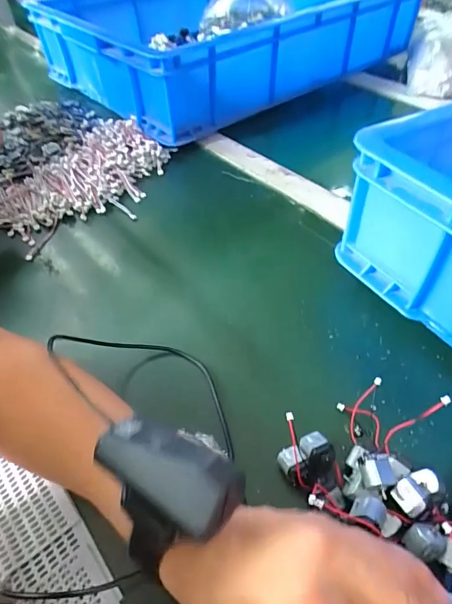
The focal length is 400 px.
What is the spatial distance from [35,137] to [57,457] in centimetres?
53.0

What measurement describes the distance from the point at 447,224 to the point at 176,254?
11.68 inches

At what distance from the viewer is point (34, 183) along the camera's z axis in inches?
20.94

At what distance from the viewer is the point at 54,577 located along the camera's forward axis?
0.26 m

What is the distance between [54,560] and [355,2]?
2.489 feet

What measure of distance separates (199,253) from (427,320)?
25.8cm

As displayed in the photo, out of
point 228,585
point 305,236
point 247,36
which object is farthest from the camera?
point 247,36

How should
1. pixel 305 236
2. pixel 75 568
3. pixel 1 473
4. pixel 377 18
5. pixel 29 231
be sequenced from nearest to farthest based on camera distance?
pixel 75 568 → pixel 1 473 → pixel 305 236 → pixel 29 231 → pixel 377 18

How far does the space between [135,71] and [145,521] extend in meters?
0.56

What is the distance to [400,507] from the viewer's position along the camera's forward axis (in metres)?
0.26

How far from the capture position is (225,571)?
0.17m

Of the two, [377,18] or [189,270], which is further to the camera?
[377,18]

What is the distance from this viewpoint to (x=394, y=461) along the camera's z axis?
0.28 m

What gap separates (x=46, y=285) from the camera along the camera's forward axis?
1.535 feet

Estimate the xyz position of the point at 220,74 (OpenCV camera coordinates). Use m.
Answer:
(-0.007, -0.310, 0.557)

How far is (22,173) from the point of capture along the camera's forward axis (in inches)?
21.77

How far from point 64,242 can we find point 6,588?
35.4 cm

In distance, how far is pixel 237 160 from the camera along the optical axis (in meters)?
0.57

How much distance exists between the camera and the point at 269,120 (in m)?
0.63

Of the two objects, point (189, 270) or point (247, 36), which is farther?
point (247, 36)

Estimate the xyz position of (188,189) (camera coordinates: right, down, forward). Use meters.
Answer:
(-0.049, -0.147, 0.531)

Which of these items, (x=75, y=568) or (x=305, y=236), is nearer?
(x=75, y=568)

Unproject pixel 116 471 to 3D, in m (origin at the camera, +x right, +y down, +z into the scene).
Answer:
(-0.051, 0.079, 0.186)
